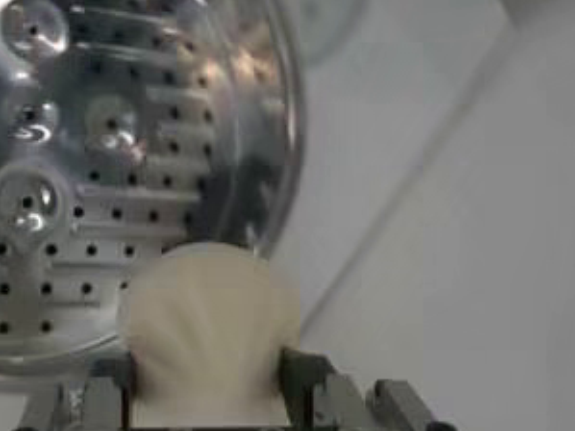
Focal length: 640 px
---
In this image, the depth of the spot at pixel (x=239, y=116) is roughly 41.7 centimeters.
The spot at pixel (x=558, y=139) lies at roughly 70.7 centimeters from the camera.
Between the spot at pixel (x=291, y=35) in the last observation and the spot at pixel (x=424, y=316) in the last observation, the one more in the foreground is the spot at pixel (x=291, y=35) in the last observation.
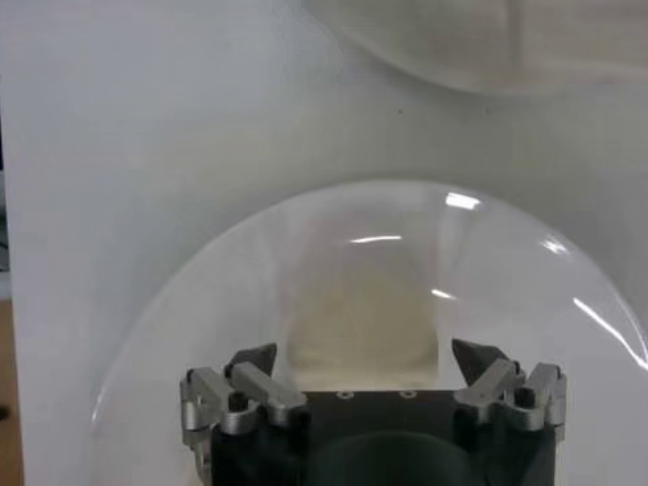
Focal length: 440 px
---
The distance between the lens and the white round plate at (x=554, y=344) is 23.9 centimeters.
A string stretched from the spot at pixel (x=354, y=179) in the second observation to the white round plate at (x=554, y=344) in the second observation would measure 14.7 centimeters.
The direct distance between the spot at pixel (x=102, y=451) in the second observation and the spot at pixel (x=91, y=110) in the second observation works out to 17.9 centimeters.
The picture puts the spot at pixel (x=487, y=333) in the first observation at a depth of 64.9 centimeters.
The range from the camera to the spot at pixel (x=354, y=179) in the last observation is 24.8 centimeters.
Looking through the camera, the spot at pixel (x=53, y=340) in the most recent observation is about 24.3 centimeters away.
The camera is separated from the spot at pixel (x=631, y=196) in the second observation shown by 25.2 centimeters.
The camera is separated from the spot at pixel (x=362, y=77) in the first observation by 70.9 centimeters.
